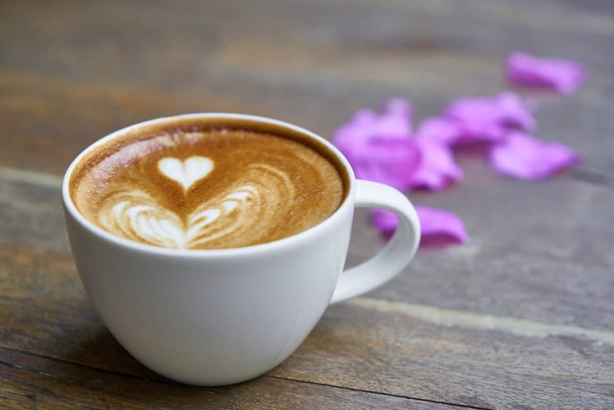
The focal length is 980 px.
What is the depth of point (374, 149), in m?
0.472
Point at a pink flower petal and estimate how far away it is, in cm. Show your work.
Location: (429, 224)
Opposite edges: (372, 218), (465, 231)
Apparent span = √((465 − 372)² + (231 − 218)²) = 94 px
Real span ≈ 4.0 cm
Depth = focal length × real span ÷ apparent span = 980 × 4.0 ÷ 94 = 41.7 cm
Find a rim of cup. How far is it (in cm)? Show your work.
Location: (206, 252)
Opposite edges: (62, 198), (354, 188)
Apparent span = √((354 − 62)² + (198 − 188)²) = 292 px
Real span ≈ 8.8 cm
Depth = focal length × real span ÷ apparent span = 980 × 8.8 ÷ 292 = 29.5 cm
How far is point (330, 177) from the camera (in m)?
0.331
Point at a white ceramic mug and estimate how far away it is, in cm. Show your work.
Location: (231, 283)
Opposite edges: (96, 307), (415, 249)
Apparent span = √((415 − 96)² + (307 − 249)²) = 324 px
Real span ≈ 10.0 cm
Depth = focal length × real span ÷ apparent span = 980 × 10.0 ÷ 324 = 30.2 cm
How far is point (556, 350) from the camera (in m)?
0.350
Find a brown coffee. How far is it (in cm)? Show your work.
Location: (207, 185)
Opposite edges: (70, 187), (345, 182)
Apparent span = √((345 − 70)² + (187 − 182)²) = 275 px
Real span ≈ 9.2 cm
Depth = focal length × real span ÷ apparent span = 980 × 9.2 ÷ 275 = 32.8 cm
